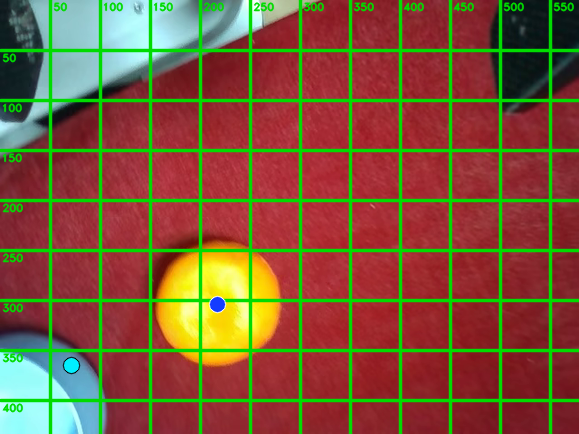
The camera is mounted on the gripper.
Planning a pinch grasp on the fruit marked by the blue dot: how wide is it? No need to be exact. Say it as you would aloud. Three inches.
